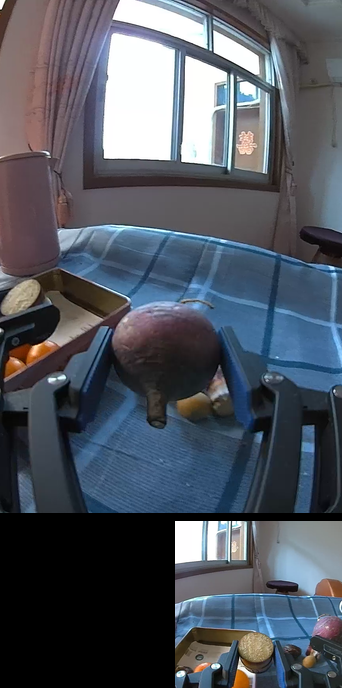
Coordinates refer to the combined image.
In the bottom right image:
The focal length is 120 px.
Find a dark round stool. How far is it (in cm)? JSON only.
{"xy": [282, 586], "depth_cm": 206.4}
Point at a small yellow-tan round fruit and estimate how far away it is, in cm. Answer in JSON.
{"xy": [309, 661], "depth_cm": 19.5}
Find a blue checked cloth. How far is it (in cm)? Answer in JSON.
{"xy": [254, 611], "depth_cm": 40.3}
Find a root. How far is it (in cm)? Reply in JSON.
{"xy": [330, 629], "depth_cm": 11.3}
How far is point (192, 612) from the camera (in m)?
0.38
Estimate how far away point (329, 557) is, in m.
1.93
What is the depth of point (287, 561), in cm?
236.2
